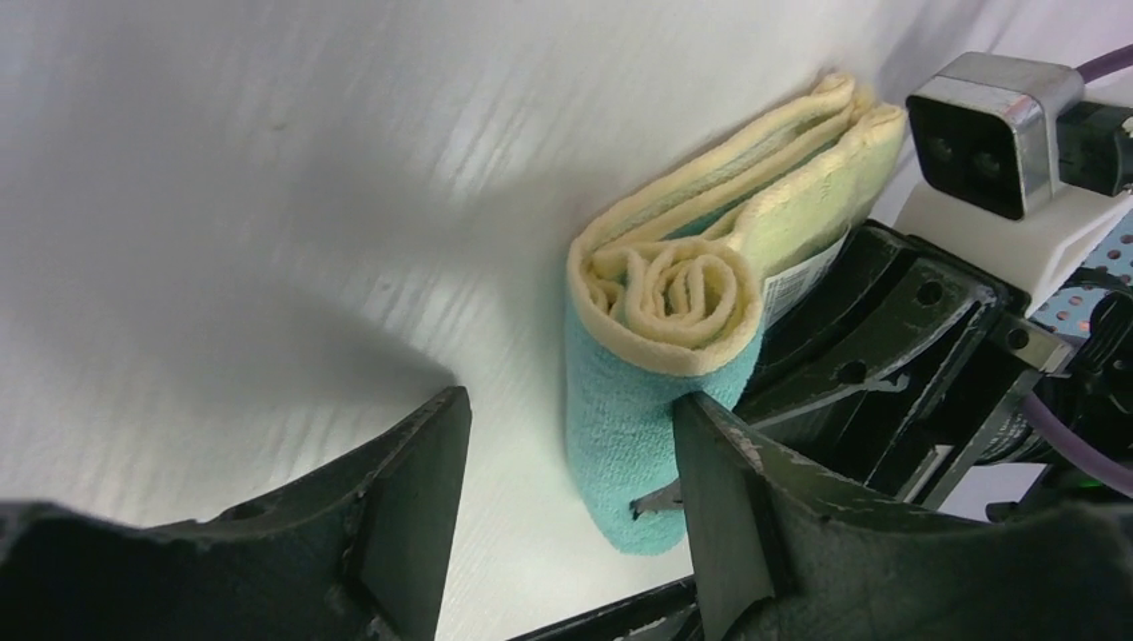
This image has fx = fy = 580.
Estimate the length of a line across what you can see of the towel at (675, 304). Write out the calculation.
True span ≈ 13.2 cm
Edge pixels: (575, 481), (792, 101)
Apparent span = √((792 − 575)² + (481 − 101)²) = 438 px
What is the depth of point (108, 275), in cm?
8.7
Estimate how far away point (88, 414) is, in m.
0.10
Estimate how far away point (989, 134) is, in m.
0.16
